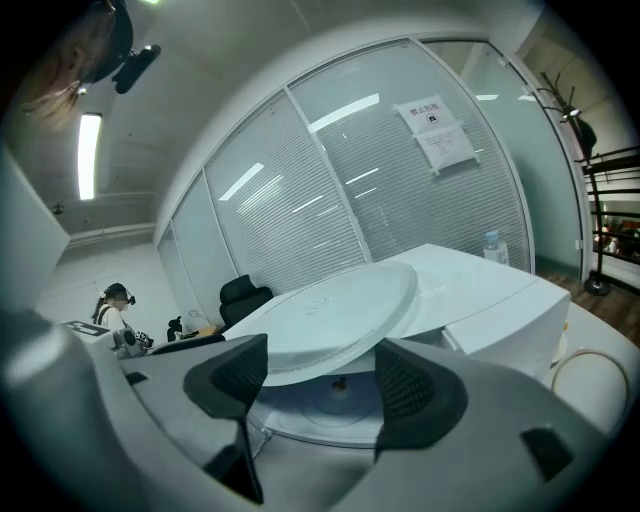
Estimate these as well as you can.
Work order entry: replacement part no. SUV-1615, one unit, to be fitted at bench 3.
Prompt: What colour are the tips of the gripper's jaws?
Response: Black

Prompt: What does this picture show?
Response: A fisheye view from a gripper with a round disc between its jaws, in front of a white surface in a room with glass partitions.

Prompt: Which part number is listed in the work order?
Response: SUV-1615

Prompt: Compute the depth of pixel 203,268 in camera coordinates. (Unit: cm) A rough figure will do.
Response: ~141 cm

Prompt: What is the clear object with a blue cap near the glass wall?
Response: A plastic bottle

